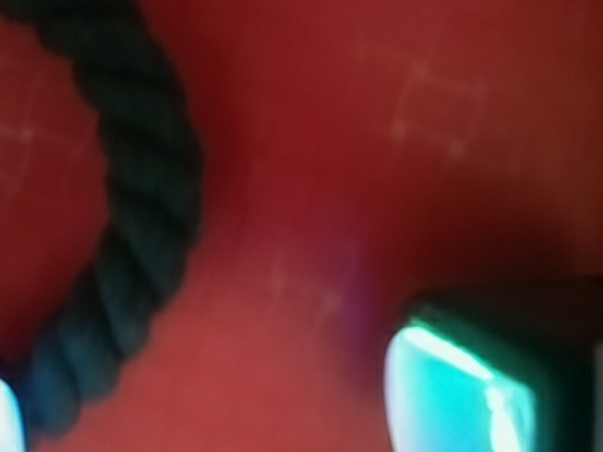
What's the camera's distance to the point at <202, 276>?
(A) 9.1 cm (B) 5.2 cm
(A) 9.1 cm
What's the distance from my viewpoint to the point at <404, 193>?
(A) 27.4 cm (B) 5.5 cm (C) 9.3 cm (D) 16.0 cm
(C) 9.3 cm
How far is the point at <199, 336> from the point at <276, 387>?
1.8 cm
Tell me the distance between the point at <202, 276> and the point at <255, 17>.
(A) 7.2 cm (B) 4.7 cm
(B) 4.7 cm
What's the z-distance of the point at <255, 17> from the camera?
(A) 8.4 cm (B) 14.6 cm
(A) 8.4 cm
